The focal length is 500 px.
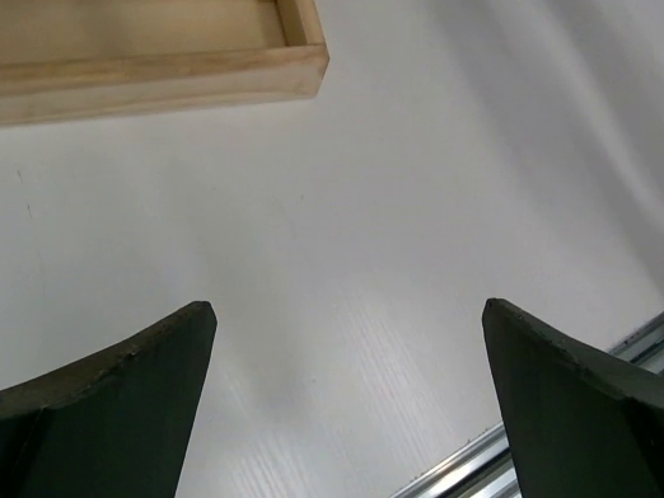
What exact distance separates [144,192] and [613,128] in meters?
0.468

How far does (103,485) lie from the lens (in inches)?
3.35

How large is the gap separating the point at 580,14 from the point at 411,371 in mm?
454

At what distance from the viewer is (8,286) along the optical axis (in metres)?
0.329

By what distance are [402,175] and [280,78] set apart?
0.130 metres

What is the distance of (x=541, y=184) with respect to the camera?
1.522 feet

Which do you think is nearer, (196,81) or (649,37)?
(196,81)

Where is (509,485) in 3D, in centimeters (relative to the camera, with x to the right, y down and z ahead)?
(13.9, 18.6, 37.7)

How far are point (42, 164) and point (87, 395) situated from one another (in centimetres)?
33.2

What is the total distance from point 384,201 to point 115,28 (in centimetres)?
25.6

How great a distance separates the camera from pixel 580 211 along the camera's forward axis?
0.468m

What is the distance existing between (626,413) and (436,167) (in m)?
0.384

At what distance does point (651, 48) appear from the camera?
560mm

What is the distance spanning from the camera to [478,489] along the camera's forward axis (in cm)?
37.1

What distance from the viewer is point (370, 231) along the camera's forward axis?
40.6 cm

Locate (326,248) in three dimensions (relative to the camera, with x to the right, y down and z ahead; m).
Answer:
(-0.005, -0.001, 0.392)

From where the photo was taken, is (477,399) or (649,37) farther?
(649,37)

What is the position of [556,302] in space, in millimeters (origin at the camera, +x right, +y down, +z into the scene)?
(201, 48, 434)

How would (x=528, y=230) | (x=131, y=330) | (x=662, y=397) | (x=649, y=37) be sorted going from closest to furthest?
(x=662, y=397), (x=131, y=330), (x=528, y=230), (x=649, y=37)

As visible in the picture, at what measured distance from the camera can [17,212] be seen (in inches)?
13.50

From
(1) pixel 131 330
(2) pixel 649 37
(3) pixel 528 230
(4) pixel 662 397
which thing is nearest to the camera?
(4) pixel 662 397

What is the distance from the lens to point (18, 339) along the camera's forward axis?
0.322 m

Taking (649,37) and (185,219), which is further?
(649,37)
